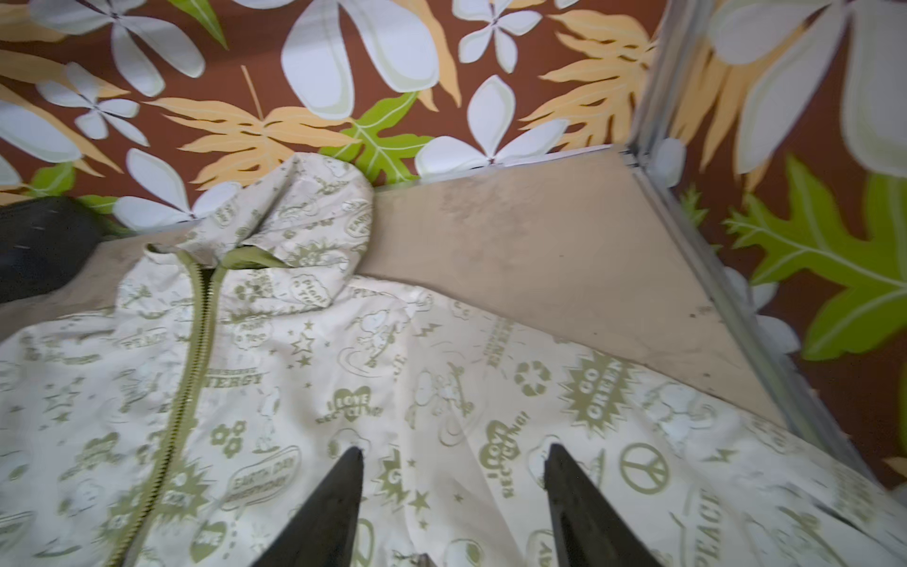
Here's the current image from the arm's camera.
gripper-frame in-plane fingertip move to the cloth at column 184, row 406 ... left 27.2cm, then down 16.0cm
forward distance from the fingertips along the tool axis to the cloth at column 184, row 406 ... 17.0cm
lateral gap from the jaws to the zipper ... left 28.9cm
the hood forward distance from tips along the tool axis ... 32.1cm
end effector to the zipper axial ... 26.5cm
